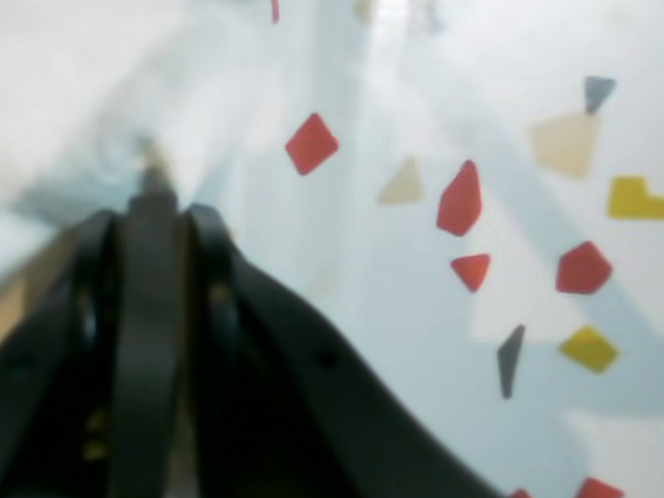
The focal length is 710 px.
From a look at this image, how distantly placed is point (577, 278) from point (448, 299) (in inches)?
0.81

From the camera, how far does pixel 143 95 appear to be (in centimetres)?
9.8

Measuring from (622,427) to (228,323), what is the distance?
7.5cm

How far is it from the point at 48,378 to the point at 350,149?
5.6 cm

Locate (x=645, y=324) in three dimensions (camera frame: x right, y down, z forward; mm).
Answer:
(48, 12, 127)

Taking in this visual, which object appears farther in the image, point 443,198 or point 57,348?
point 443,198

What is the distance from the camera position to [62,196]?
0.097 meters

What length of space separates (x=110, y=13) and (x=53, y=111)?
0.016 metres

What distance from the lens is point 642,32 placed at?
11.7 cm

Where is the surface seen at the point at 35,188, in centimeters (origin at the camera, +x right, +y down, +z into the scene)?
(-4.3, -0.9, 9.6)

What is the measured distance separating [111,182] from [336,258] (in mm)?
36

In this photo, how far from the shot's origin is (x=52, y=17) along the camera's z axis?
9.4 cm

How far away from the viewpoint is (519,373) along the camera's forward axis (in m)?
0.122

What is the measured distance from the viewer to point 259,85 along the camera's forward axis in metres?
0.103

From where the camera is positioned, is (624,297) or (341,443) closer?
(341,443)

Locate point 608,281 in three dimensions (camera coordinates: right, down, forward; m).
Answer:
(0.042, 0.005, 0.123)

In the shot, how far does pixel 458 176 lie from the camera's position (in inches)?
4.44

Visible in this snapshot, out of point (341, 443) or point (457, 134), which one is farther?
point (457, 134)

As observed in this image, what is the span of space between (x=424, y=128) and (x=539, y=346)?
4.0cm

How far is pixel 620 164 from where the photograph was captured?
0.393 feet

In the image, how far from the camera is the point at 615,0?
115 millimetres
